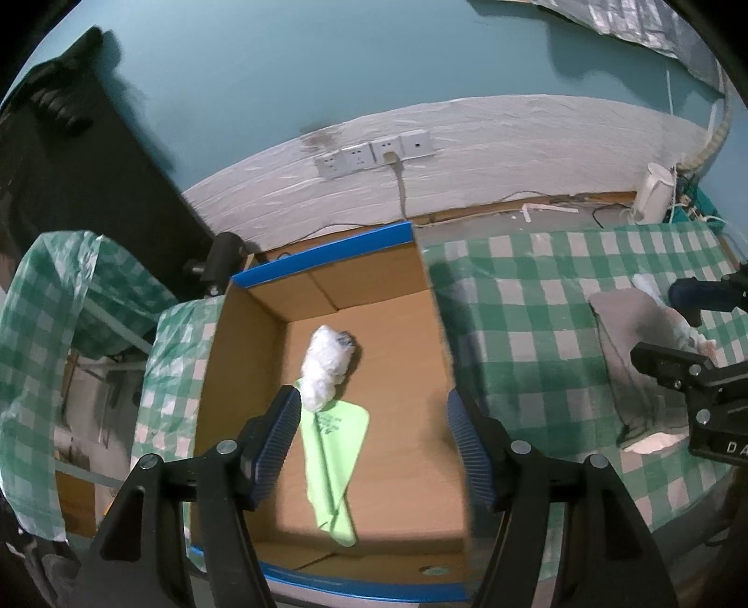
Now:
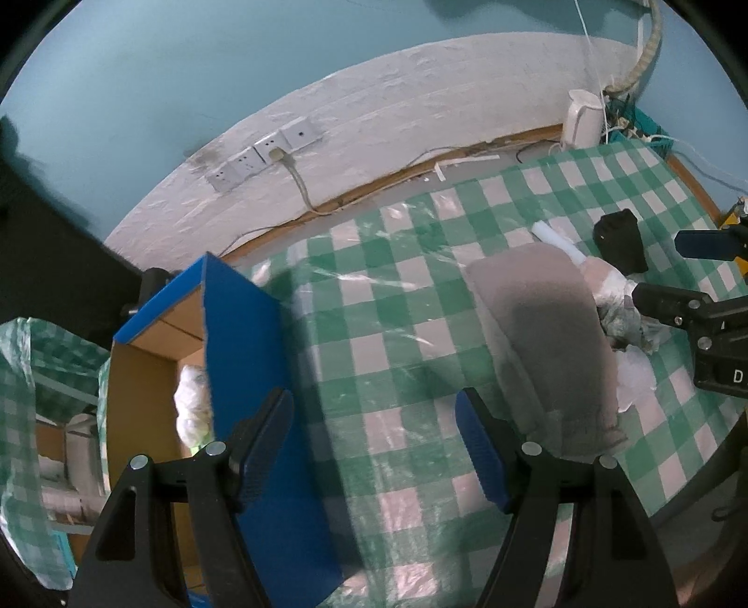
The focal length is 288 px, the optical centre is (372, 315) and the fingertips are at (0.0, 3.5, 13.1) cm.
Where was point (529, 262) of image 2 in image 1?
[635, 301]
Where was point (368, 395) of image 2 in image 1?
[522, 380]
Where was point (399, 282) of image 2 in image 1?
[543, 296]
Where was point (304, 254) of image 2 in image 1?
[464, 253]
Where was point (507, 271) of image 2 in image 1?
[622, 305]
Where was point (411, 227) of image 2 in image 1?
[551, 255]
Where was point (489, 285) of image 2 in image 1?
[609, 312]
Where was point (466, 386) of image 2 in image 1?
[587, 385]
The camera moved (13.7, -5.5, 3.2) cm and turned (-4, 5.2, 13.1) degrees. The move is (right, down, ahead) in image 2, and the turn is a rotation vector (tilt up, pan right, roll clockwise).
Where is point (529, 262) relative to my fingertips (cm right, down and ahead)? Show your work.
In image 1: (635, 301)
Lens distortion: too large to triangulate
Depth by eye ~ 22.5 cm
Right of the camera ~ 13.9 cm
Down from the camera ~ -4.7 cm
Offset = (right, down, depth) - fingertips = (13.9, -4.7, 22.5) - (0.0, 3.5, 13.1) = (13.9, -8.2, 9.4) cm
Between the fingers? no
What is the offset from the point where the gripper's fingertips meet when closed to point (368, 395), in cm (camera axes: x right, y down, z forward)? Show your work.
In image 1: (522, 380)
Lens distortion: too large to triangulate
Depth by eye ~ 23.7 cm
Right of the camera ~ -0.3 cm
Down from the camera ~ 6.8 cm
Offset = (right, down, depth) - fingertips = (-0.3, 6.8, 23.7) - (0.0, 3.5, 13.1) = (-0.3, 3.3, 10.6) cm
Between the fingers? no
